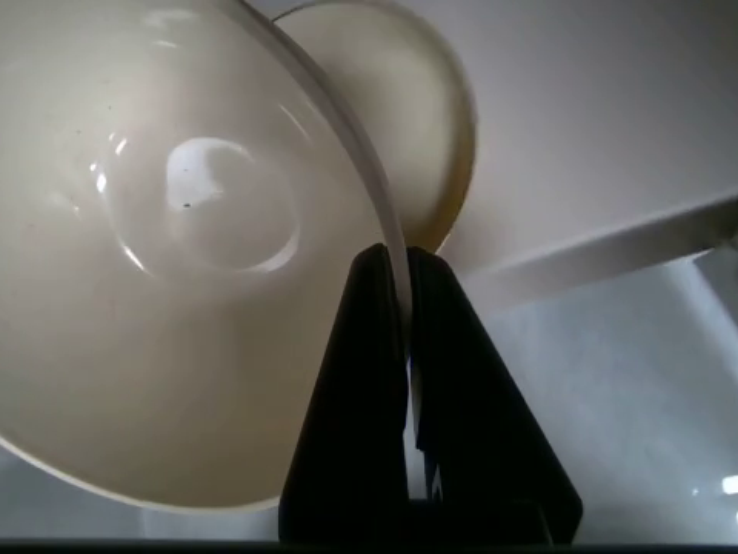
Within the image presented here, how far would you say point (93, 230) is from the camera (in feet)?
0.647

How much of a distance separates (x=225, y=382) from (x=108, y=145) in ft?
0.327

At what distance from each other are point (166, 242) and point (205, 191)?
2.9 cm

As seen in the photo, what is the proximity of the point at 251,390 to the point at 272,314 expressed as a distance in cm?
3.0

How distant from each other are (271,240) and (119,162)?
2.54 inches

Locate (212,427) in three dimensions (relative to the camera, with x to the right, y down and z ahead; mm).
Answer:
(-58, 56, 185)

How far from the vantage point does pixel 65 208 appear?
0.626 feet

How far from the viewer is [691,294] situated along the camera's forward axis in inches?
22.23

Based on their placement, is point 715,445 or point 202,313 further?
point 715,445

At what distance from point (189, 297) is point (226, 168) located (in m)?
0.057

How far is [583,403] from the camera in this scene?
59.0cm

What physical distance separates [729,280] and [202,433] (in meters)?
0.436

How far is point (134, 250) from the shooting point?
8.04 inches

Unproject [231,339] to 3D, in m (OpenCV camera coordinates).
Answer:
(-0.055, 0.025, 0.200)

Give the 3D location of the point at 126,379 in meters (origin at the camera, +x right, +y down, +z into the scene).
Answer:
(-0.095, 0.040, 0.194)

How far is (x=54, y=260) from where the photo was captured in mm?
193

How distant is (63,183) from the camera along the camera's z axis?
187 millimetres

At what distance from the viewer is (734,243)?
38.3 cm

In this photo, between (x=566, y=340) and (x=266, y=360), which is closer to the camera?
(x=266, y=360)

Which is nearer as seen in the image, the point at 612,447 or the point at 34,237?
the point at 34,237

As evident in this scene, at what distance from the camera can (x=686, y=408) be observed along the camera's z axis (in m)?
0.550
